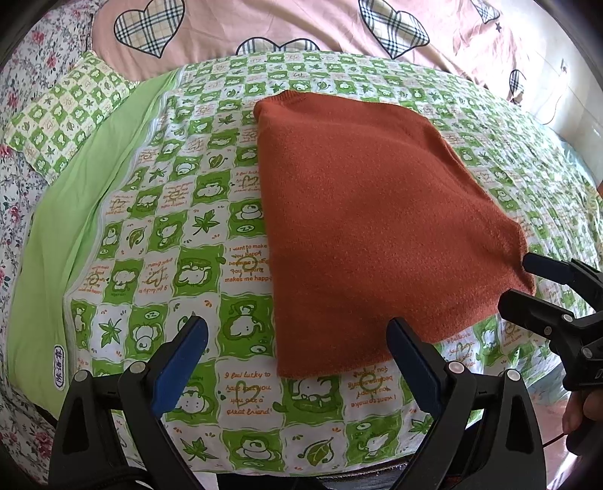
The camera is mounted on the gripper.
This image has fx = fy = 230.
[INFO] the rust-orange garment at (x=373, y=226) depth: 15.5 cm
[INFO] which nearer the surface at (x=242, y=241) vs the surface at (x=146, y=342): the surface at (x=146, y=342)
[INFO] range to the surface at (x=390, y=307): 13.0 cm
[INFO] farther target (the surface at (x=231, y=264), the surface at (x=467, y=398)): the surface at (x=231, y=264)
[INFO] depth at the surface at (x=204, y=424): 11.5 cm
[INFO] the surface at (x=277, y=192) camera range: 17.2 cm
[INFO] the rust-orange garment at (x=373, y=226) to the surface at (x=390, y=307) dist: 5.7 cm
